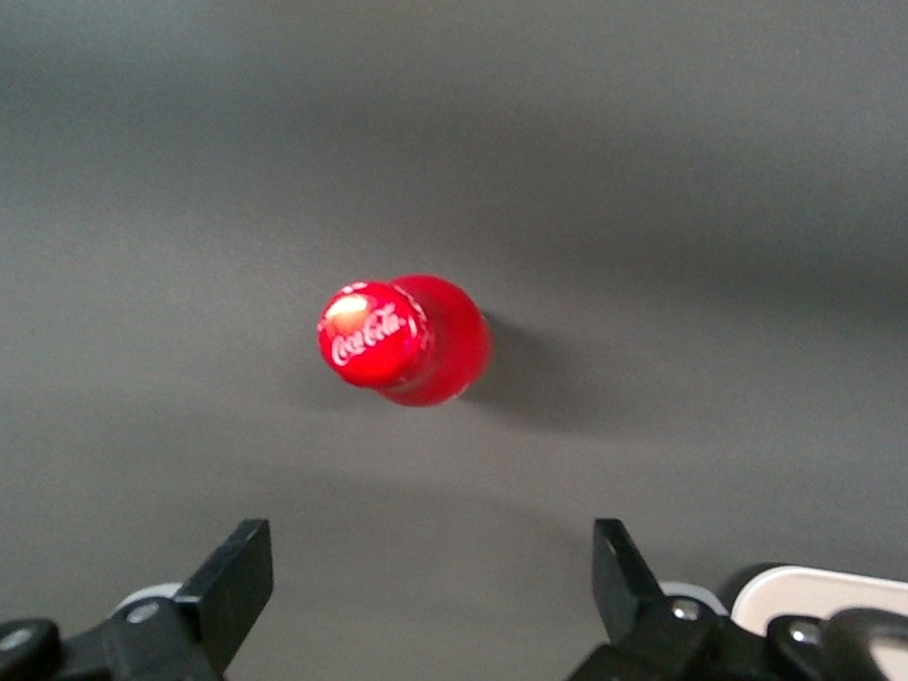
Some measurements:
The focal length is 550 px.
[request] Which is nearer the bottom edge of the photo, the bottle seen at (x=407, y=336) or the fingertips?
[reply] The fingertips.
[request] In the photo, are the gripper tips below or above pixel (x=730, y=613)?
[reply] Above.
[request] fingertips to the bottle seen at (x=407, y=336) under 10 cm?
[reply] Yep.
